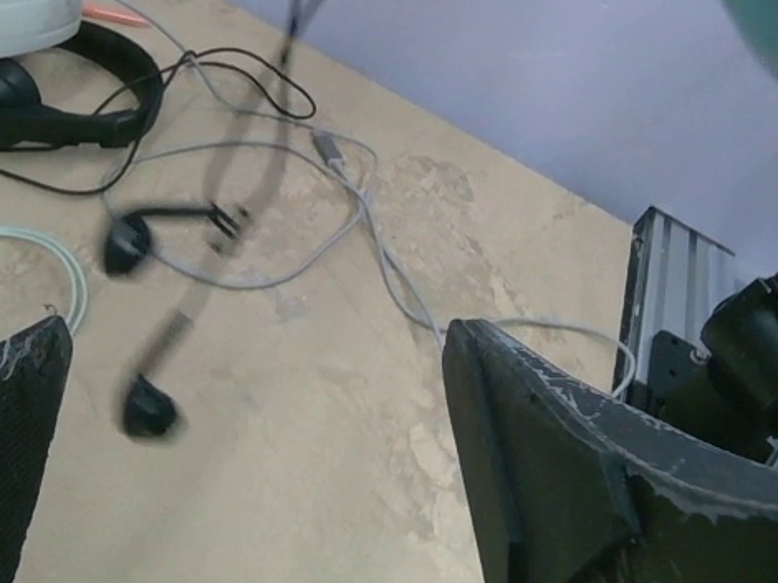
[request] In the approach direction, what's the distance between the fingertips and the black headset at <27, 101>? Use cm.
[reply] 31.4
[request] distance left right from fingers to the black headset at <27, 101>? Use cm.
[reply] left: 19.0
